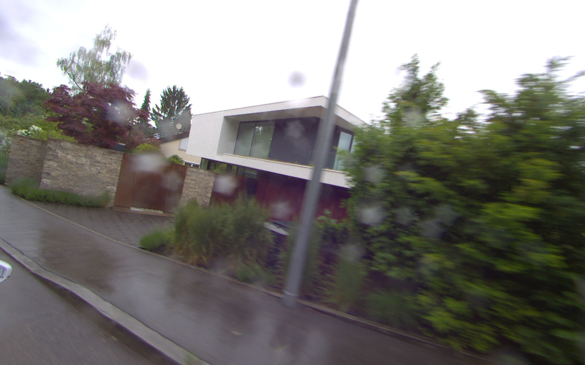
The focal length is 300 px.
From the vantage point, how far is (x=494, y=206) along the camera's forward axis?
3074 mm

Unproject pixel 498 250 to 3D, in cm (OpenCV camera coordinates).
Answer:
(190, 54, 278)

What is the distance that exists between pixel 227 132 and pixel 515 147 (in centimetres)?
2048

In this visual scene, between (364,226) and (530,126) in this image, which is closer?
(530,126)

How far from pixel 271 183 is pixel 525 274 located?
1160 centimetres

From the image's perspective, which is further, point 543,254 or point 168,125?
point 168,125

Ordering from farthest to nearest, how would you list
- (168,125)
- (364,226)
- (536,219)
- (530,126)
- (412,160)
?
(168,125), (364,226), (412,160), (530,126), (536,219)

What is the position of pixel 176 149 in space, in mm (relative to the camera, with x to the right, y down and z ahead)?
(-14910, -4998, 38235)

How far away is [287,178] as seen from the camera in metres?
12.9

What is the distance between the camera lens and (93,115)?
42.2 feet

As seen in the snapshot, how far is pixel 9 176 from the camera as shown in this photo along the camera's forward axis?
12507 mm

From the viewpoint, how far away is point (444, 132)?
3.32m

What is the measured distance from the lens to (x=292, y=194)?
12.4 metres

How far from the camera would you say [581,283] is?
2463 millimetres

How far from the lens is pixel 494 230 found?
2578 millimetres

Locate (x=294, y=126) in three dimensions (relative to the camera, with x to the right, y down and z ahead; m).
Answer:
(0.03, -3.35, 16.39)

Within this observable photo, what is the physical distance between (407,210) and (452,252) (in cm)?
64

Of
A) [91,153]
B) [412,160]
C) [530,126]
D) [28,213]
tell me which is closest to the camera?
[530,126]

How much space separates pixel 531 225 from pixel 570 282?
515 mm

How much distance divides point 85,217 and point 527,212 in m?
9.54

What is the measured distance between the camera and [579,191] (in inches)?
105

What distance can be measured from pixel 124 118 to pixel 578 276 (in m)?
13.0

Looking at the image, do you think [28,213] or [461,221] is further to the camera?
[28,213]
